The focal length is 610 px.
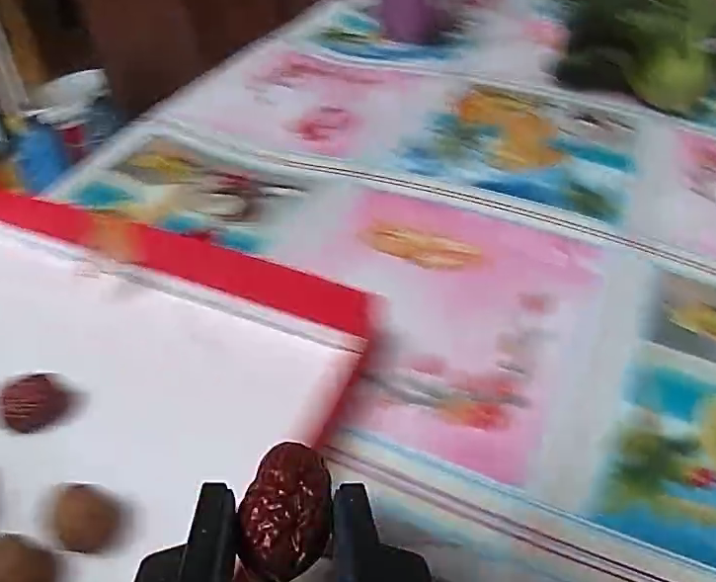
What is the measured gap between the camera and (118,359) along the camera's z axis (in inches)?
8.56

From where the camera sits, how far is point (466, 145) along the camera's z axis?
329 mm

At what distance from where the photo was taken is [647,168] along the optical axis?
0.306m

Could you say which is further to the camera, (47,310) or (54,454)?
(47,310)

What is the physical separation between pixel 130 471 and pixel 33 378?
49 millimetres

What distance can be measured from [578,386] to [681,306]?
0.068 metres

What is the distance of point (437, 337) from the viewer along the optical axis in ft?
0.742

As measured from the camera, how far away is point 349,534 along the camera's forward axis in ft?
0.325

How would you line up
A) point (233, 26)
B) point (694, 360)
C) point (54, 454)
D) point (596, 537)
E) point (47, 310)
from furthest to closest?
point (233, 26)
point (47, 310)
point (694, 360)
point (54, 454)
point (596, 537)

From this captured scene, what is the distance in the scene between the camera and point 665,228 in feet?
0.873

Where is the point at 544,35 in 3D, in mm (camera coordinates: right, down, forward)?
(160, -215, 464)

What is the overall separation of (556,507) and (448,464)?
37 mm

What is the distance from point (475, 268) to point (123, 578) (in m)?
0.180

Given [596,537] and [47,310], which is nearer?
[596,537]

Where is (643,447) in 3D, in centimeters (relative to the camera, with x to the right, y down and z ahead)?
(9.6, 4.9, 18.2)

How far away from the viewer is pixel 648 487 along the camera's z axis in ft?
0.561

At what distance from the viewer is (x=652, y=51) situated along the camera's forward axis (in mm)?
333

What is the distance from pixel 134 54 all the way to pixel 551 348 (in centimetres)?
158.6

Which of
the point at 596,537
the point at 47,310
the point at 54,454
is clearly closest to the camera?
the point at 596,537

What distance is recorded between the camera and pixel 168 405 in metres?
0.201

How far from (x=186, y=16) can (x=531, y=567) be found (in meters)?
1.463

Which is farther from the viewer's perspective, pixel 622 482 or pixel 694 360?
pixel 694 360

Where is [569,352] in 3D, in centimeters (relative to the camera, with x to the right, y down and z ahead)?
(7.9, 2.1, 21.5)
